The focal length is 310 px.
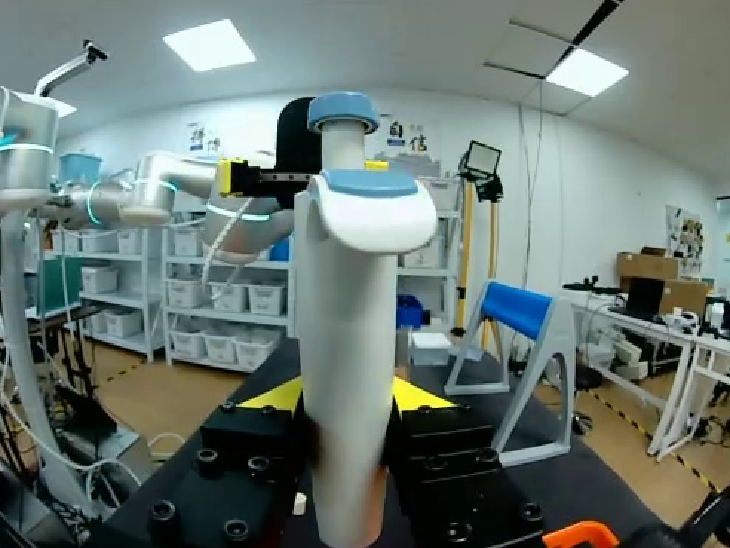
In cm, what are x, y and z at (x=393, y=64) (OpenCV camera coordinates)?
(26.3, -174.0, 219.0)

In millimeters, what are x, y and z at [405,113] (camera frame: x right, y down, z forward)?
(392, -1476, 2618)

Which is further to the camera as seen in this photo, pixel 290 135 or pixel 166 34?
pixel 166 34

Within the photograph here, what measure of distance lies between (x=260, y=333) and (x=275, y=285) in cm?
47.0

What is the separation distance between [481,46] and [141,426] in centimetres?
345.1

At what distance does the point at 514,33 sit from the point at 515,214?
1632 millimetres

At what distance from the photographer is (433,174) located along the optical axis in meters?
2.649

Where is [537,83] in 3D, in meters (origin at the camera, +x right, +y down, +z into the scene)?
(1.572, -1.671, 2.105)

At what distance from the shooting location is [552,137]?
2609 millimetres

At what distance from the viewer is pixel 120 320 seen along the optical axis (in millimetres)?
2330

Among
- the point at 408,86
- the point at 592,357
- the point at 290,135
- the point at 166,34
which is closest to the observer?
the point at 290,135

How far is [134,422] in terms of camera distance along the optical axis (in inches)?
54.01

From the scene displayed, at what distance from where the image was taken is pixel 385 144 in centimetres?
264.3

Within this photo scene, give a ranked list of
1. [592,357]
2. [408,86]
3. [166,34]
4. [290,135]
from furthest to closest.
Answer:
[408,86], [592,357], [166,34], [290,135]

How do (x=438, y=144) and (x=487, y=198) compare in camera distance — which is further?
(x=438, y=144)

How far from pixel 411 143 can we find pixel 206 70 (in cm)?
200.5

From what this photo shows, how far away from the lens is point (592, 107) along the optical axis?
2204 mm

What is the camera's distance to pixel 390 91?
2.602 metres

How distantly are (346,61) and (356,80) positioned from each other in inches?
13.04

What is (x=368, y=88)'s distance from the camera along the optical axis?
2.607 m

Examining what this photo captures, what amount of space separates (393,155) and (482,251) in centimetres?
116.6

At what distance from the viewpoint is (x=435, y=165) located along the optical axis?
8.663 ft

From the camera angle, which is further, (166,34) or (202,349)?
(202,349)
